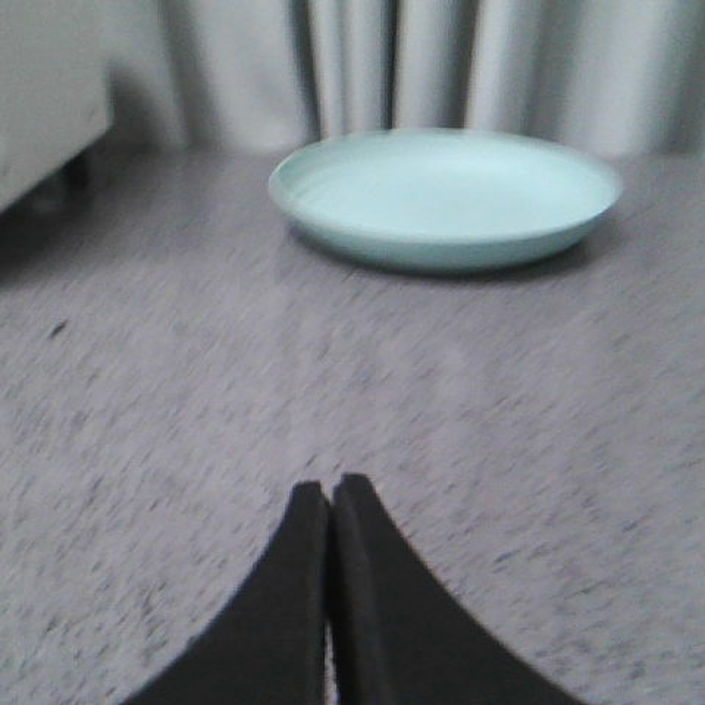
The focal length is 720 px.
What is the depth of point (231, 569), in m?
0.205
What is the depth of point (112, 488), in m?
0.235
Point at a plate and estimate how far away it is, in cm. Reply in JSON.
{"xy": [457, 201], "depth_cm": 48.1}
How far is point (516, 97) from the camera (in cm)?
54.9
